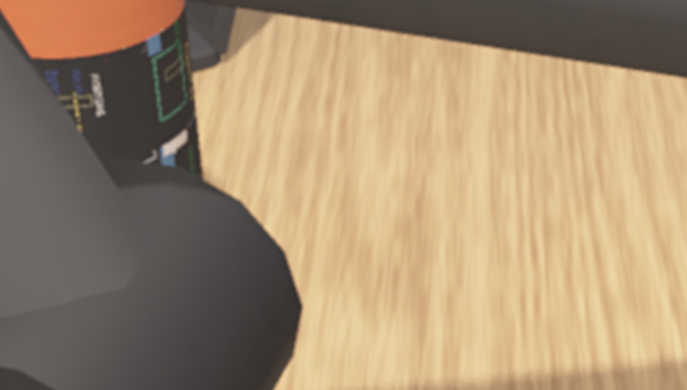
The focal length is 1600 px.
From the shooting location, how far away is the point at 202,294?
0.44m

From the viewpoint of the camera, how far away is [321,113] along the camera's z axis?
0.90m

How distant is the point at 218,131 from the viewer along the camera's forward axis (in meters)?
0.88

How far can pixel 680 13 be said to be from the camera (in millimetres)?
444
